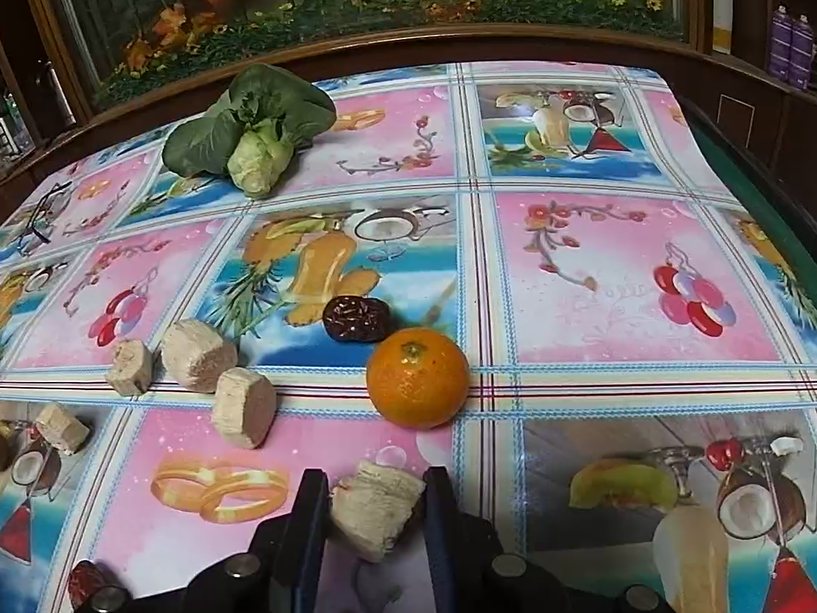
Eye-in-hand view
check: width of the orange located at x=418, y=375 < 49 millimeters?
yes
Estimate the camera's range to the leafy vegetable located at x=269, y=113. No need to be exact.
Looks like 27 centimeters.
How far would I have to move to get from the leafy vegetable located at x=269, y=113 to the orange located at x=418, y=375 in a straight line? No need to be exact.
That's roughly 24 centimeters.
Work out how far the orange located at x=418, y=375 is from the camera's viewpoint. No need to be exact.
13 centimeters.
